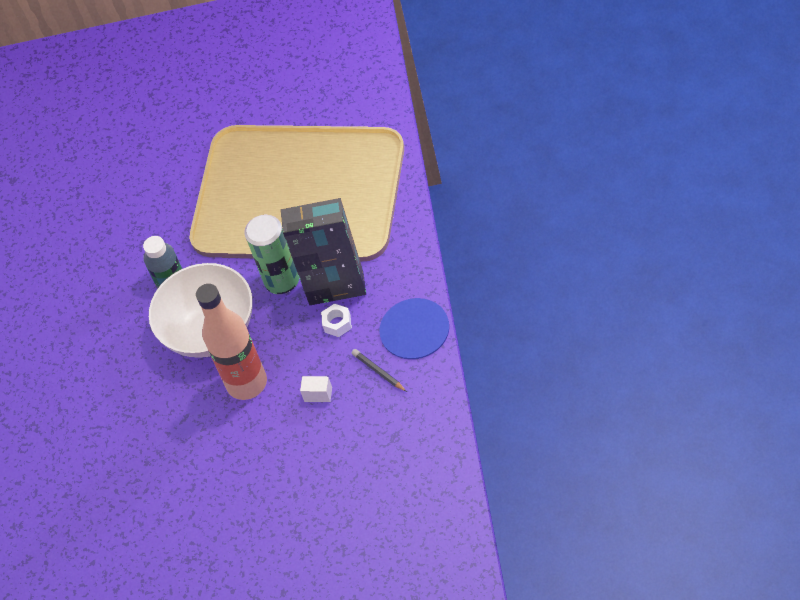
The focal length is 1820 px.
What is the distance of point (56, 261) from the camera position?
274.7 centimetres

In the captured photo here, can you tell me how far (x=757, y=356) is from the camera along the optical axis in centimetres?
317.2

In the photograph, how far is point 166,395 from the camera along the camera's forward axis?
2.59 metres

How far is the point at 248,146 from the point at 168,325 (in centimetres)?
34.2

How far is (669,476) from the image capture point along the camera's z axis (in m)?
3.07

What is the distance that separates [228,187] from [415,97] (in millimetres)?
601

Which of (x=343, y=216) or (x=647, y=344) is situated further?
(x=647, y=344)

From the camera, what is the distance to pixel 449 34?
3.68 m

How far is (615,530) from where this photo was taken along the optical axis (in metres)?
3.04

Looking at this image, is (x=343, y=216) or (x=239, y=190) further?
(x=239, y=190)

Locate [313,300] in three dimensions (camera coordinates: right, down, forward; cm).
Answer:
(-12.4, 0.1, 262.2)

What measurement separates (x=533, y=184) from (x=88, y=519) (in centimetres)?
127.6

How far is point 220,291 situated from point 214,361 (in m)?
0.18

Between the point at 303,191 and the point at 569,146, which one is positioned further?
the point at 569,146

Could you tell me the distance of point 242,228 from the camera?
2723 millimetres

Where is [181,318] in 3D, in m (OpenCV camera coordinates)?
(-0.317, 0.027, 2.644)

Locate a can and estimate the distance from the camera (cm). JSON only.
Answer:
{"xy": [271, 254], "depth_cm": 256.2}

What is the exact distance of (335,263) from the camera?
255.2 cm

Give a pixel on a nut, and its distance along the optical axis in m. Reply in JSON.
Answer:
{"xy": [333, 314], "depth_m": 2.607}
